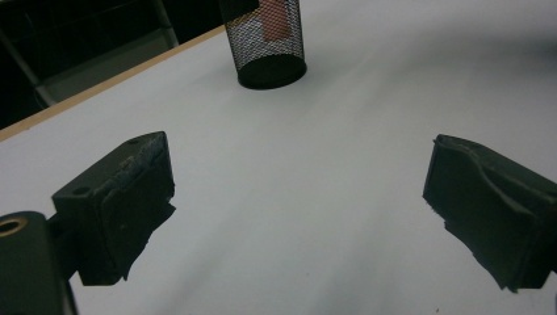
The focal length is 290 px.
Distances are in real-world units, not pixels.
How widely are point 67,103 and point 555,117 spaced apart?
568mm

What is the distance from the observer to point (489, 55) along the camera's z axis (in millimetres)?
302

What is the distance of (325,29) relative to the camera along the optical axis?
0.442 m

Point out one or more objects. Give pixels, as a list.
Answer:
- mesh (269, 20)

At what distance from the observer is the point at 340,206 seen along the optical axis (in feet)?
0.591

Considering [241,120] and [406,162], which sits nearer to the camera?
[406,162]

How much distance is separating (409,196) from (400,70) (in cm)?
18.1

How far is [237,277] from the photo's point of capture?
0.508 ft

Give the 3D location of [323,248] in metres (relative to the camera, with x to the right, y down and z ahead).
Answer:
(0.025, 0.051, 0.160)

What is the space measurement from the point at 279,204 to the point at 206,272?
0.061m

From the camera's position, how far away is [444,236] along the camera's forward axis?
6.04 inches

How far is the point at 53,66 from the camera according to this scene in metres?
1.419

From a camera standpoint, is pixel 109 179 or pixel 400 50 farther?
pixel 400 50

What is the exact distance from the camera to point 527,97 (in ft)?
0.775

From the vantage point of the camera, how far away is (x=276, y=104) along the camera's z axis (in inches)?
11.47

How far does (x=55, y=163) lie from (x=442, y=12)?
0.537 meters

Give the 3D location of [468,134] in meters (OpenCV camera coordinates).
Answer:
(0.143, -0.017, 0.213)

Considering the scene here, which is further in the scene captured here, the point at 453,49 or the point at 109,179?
the point at 453,49
